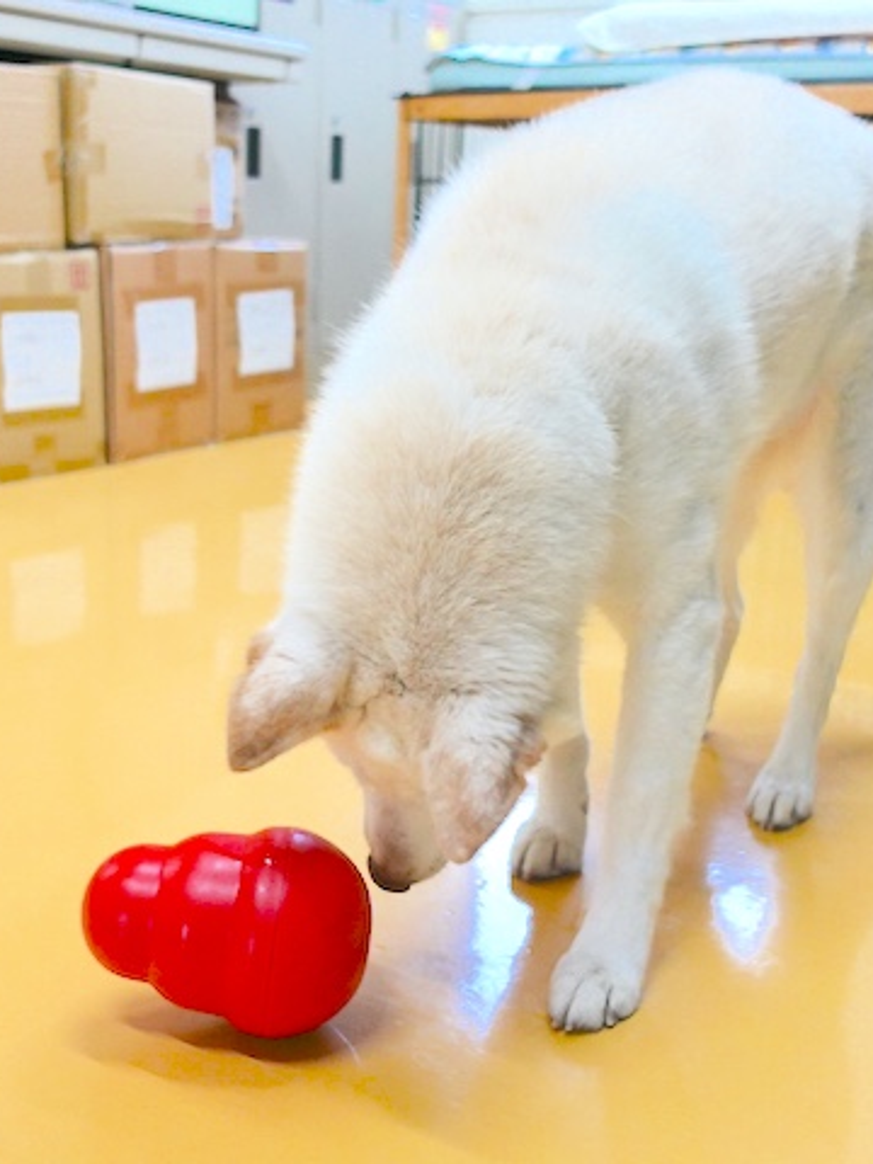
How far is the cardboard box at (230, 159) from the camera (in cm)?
375.6
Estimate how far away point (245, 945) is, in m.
1.127
